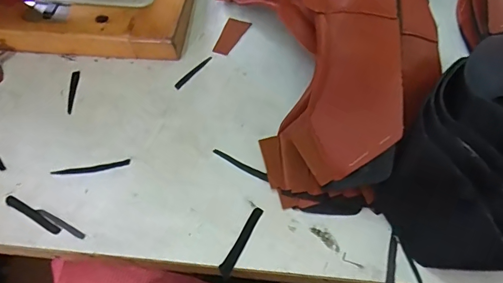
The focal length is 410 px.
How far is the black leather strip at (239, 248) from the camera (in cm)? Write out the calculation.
Endpoints: (258, 207), (221, 276)
Real span ≈ 6.6 cm
Span in pixels = sqrt((258 - 221)^2 + (276 - 207)^2) = 78 px
Distance = focal length * real span / span in pixels = 410 * 6.6 / 78 = 34.7 cm
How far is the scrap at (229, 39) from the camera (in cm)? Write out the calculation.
Endpoints: (240, 20), (222, 54)
Real span ≈ 4.3 cm
Span in pixels = sqrt((240 - 222)^2 + (54 - 20)^2) = 38 px
Distance = focal length * real span / span in pixels = 410 * 4.3 / 38 = 46.4 cm
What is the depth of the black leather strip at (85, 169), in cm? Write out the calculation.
Endpoints: (51, 174), (130, 161)
Real span ≈ 7.4 cm
Span in pixels = sqrt((130 - 51)^2 + (174 - 161)^2) = 80 px
Distance = focal length * real span / span in pixels = 410 * 7.4 / 80 = 37.9 cm
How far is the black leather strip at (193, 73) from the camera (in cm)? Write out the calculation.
Endpoints: (175, 88), (209, 56)
Real span ≈ 4.9 cm
Span in pixels = sqrt((209 - 175)^2 + (88 - 56)^2) = 47 px
Distance = focal length * real span / span in pixels = 410 * 4.9 / 47 = 42.7 cm
